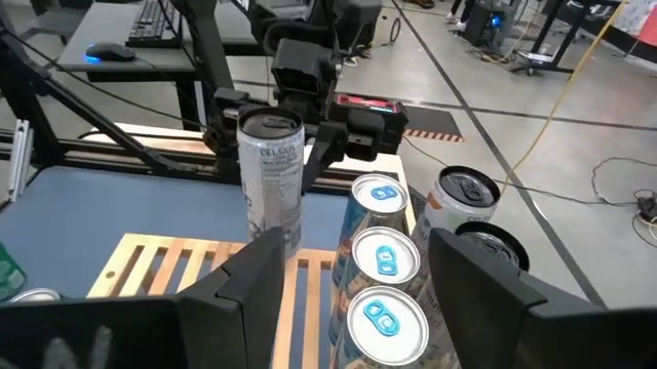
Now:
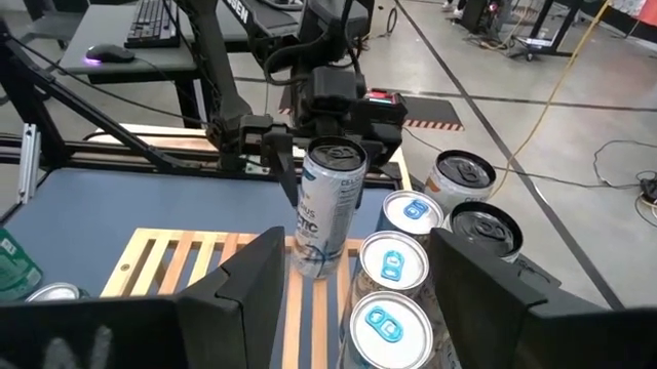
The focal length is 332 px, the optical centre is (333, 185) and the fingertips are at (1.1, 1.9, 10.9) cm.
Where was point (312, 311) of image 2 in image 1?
[305, 311]
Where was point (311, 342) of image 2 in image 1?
[303, 341]
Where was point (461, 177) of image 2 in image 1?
[464, 195]
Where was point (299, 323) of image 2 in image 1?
[291, 322]
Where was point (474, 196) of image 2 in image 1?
[477, 215]
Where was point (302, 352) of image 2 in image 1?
[293, 350]
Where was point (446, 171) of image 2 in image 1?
[448, 188]
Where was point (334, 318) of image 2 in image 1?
[326, 318]
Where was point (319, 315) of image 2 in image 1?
[312, 315]
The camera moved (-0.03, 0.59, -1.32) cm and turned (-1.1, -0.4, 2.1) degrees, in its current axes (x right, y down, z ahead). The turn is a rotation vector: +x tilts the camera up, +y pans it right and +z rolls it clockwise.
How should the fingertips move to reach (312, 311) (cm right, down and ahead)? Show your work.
Match in image 1: (305, 311)
Lens distortion: small
Corrected for the turn = (305, 311) rotated by (1.1, 0.4, -2.1) degrees = (312, 305)
Shift in y = 305 - 311 = -6 px, too small to triangulate
Depth ~ 35.0 cm
Right of the camera = (x - centre x) * depth / focal length = (312 - 333) * 35.0 / 332 = -2.2 cm
Down from the camera = (y - centre y) * depth / focal length = (311 - 185) * 35.0 / 332 = 13.3 cm
From the fingertips = (right, down, depth) - fingertips = (-2.2, 13.3, 35.0) - (1.1, 1.9, 10.9) = (-3.3, 11.4, 24.1) cm
Would the fingertips close on that exact spot? no
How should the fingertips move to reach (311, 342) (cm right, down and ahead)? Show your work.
Match in image 1: (303, 341)
Lens distortion: small
Corrected for the turn = (303, 341) rotated by (1.1, 0.4, -2.1) degrees = (311, 334)
Shift in y = 334 - 342 = -8 px, too small to triangulate
Depth ~ 32.5 cm
Right of the camera = (x - centre x) * depth / focal length = (311 - 333) * 32.5 / 332 = -2.2 cm
Down from the camera = (y - centre y) * depth / focal length = (342 - 185) * 32.5 / 332 = 15.4 cm
From the fingertips = (right, down, depth) - fingertips = (-2.2, 15.4, 32.5) - (1.1, 1.9, 10.9) = (-3.3, 13.5, 21.6) cm
Would the fingertips close on that exact spot? no
